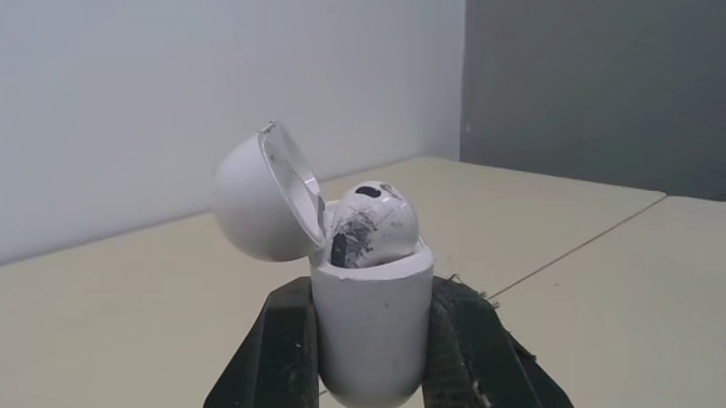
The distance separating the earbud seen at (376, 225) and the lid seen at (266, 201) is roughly 17mm.
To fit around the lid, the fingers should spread 17mm.
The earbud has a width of 13mm.
